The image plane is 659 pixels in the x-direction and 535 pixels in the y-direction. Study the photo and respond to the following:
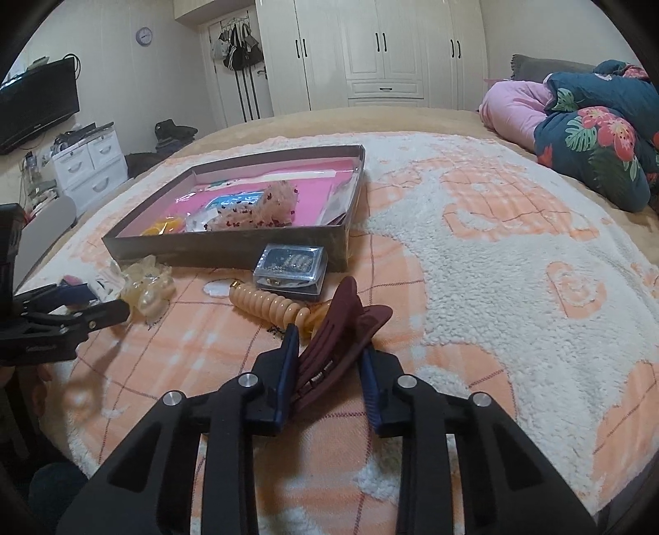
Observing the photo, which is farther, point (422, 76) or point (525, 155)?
point (422, 76)

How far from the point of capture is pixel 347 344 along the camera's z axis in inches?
4.30

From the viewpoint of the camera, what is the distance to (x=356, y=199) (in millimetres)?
222

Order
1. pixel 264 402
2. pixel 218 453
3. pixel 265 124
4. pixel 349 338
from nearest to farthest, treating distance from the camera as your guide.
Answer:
pixel 218 453
pixel 264 402
pixel 349 338
pixel 265 124

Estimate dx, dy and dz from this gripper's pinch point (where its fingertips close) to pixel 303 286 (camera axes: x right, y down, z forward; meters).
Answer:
(-0.016, -0.027, 0.026)

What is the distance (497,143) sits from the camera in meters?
0.508

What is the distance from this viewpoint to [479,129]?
71.4 cm

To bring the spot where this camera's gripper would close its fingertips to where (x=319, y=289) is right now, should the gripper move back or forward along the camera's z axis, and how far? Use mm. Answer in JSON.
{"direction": "forward", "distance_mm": 30}

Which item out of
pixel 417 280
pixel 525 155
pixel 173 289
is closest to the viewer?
pixel 417 280

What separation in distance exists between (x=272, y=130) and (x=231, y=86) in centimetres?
268.6

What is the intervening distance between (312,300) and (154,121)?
269.5 cm

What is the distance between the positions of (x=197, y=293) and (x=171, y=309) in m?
0.025

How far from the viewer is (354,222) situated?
23.5 centimetres

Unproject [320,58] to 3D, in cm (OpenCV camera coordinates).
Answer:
(-6.4, -212.5, 186.0)

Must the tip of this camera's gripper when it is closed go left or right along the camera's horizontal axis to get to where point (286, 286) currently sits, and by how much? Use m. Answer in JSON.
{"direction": "left", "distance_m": 0.027}

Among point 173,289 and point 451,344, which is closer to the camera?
point 451,344

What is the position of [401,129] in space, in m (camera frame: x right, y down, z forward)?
(0.217, -0.412, 0.628)

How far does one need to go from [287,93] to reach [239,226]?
2.671 metres

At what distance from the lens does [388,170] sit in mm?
326

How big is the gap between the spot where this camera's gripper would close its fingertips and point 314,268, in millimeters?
50

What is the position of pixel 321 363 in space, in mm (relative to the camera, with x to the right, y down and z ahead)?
(-2, 40, 104)

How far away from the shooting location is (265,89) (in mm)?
2465

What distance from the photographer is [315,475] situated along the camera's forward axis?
0.079 meters

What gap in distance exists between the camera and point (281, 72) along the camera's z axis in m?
1.976

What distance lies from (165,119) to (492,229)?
2874mm

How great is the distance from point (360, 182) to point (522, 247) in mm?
167

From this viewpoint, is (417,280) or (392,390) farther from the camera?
(417,280)
